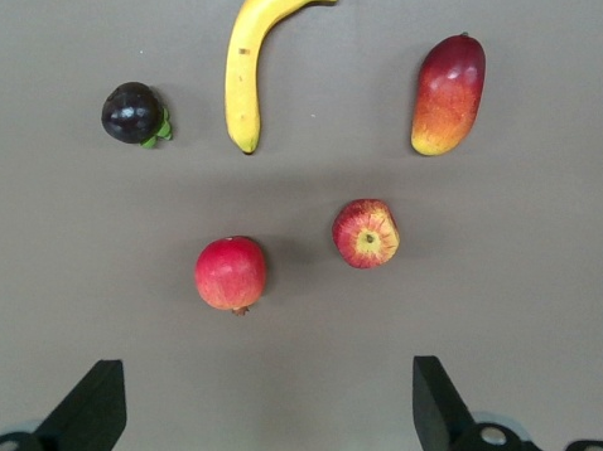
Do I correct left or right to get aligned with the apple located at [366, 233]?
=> right
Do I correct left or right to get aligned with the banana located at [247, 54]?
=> left
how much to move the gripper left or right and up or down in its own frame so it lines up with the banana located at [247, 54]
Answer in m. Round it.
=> left: 0.04 m, up: 0.16 m
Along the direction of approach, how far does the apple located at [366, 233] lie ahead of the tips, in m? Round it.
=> 0.33 m
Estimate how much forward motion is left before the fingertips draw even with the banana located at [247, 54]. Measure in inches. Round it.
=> 13 in
